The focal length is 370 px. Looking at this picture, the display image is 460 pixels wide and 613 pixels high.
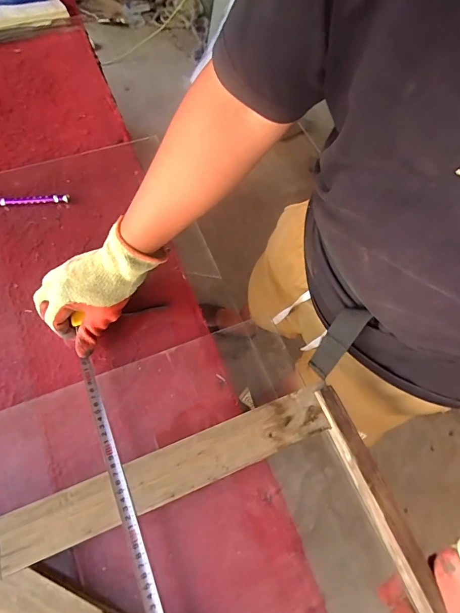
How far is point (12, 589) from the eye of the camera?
406mm

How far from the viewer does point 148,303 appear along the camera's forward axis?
1.877ft

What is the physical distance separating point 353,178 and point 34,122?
69.4cm

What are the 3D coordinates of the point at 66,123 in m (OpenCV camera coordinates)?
(-0.339, -0.379, 0.713)

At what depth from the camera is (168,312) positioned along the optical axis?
579 mm

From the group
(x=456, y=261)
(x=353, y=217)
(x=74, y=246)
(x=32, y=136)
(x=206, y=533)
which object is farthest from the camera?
(x=32, y=136)

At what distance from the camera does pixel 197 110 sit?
1.155 feet

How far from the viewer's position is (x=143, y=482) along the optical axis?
46.5 cm

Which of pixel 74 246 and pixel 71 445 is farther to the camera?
pixel 74 246

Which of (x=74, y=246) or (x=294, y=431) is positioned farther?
(x=74, y=246)

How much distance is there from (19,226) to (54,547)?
1.596ft

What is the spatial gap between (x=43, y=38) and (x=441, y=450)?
1.797m

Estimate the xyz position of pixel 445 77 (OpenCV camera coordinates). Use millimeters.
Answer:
(119, -128, 209)

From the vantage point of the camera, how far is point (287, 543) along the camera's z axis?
48.5 centimetres

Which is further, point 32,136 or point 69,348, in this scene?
point 32,136

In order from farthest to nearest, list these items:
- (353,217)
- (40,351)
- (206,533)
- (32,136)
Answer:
(32,136), (40,351), (206,533), (353,217)

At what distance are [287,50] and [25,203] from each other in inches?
21.04

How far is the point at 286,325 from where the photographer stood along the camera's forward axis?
29.29 inches

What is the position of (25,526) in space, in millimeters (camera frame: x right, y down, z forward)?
(-242, 256, 429)

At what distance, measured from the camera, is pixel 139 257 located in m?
0.469

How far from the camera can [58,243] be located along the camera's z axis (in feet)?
1.956

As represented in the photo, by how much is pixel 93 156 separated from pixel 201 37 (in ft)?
7.443

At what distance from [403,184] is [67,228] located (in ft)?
1.757
